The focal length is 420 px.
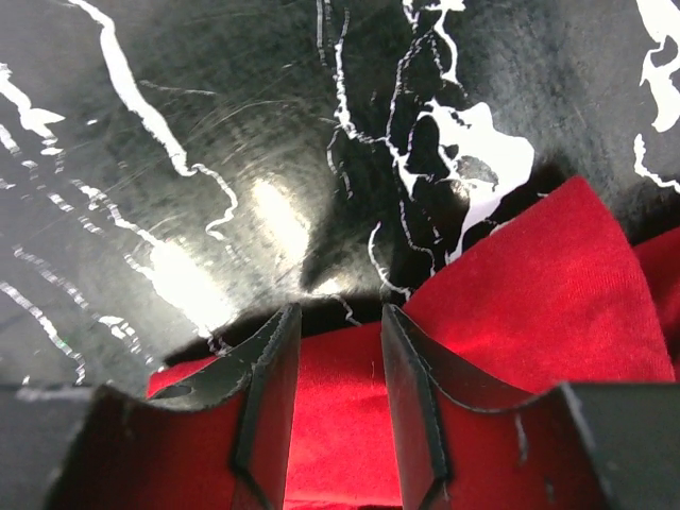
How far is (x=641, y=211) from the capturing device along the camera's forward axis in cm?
13.2

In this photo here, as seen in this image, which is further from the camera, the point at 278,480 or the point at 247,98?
the point at 247,98

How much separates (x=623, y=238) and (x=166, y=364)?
181 millimetres

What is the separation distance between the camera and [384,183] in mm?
137

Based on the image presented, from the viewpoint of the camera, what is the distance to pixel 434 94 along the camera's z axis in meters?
0.12

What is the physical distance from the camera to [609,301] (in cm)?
12.1

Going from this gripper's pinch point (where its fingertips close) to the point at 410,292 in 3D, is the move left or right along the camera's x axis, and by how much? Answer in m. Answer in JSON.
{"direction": "right", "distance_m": 0.026}

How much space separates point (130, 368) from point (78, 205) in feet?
0.26

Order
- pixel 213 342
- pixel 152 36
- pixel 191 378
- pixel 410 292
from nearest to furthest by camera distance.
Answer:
pixel 191 378, pixel 152 36, pixel 410 292, pixel 213 342

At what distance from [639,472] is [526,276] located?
0.11m

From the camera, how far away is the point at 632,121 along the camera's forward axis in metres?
0.12

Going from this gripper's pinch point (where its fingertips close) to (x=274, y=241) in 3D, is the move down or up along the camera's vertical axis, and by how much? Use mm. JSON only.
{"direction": "up", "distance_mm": 26}

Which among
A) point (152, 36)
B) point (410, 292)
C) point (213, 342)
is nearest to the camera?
point (152, 36)

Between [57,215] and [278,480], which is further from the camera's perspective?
[57,215]

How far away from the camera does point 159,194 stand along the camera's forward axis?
147 mm

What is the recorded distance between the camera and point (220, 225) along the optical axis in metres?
0.15

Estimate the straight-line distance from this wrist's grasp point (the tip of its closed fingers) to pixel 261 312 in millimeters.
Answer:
36

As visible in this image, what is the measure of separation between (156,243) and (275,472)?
0.325 ft

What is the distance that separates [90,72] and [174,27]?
0.03 meters

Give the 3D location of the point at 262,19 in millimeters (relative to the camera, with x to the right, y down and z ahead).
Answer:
(-23, -69, 118)

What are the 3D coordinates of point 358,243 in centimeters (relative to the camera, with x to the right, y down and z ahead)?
(0.5, -0.6, 14.8)

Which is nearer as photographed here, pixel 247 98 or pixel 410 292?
pixel 247 98

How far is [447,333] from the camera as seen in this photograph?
14.1 centimetres

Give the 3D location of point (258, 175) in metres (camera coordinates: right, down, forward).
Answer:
(-0.029, -0.028, 0.140)

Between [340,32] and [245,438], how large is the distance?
107 millimetres

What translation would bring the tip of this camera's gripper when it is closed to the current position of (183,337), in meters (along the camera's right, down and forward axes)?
(-0.067, 0.014, 0.027)

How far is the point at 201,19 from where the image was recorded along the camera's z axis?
120 millimetres
